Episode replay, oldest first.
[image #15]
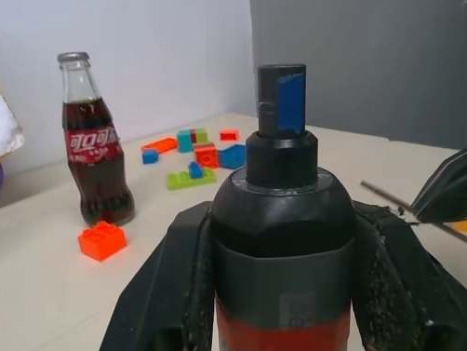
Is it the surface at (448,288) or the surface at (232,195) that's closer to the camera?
surface at (448,288)
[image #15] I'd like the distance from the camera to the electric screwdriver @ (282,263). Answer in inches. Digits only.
2.9
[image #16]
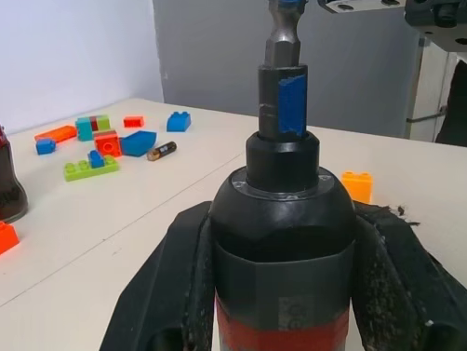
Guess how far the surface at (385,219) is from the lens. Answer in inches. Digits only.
3.0
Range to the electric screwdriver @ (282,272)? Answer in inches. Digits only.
2.9
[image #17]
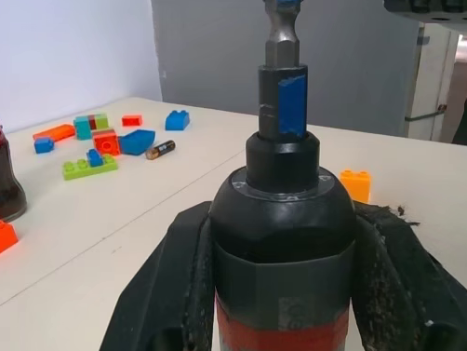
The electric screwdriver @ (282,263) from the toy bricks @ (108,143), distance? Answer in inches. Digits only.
19.8
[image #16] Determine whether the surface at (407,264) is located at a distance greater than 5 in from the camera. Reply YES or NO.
NO
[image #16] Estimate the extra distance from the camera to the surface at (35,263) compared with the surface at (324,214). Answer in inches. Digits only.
9.6
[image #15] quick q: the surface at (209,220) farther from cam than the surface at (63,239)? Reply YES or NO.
NO
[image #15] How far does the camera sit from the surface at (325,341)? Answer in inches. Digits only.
3.2
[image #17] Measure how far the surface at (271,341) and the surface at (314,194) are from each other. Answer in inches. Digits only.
1.4
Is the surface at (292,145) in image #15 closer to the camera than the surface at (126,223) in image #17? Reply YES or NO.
YES
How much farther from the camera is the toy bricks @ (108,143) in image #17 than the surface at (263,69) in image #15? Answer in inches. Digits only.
18.0
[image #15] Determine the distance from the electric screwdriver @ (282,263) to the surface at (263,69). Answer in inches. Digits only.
1.6
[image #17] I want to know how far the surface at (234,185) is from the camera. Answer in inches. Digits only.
3.3
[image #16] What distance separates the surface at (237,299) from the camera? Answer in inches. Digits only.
3.2
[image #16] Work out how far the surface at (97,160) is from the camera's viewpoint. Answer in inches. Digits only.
19.0
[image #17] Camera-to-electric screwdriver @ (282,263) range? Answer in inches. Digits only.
2.9
